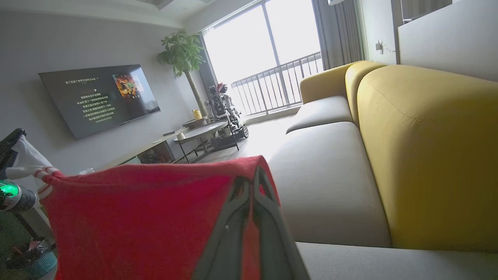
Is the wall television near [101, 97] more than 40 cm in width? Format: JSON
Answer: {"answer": true}
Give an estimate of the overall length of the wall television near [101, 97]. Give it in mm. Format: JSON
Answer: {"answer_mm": 1171}
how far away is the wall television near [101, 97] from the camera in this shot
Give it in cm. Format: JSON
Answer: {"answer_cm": 229.9}
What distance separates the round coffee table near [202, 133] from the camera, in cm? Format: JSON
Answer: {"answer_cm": 245.1}
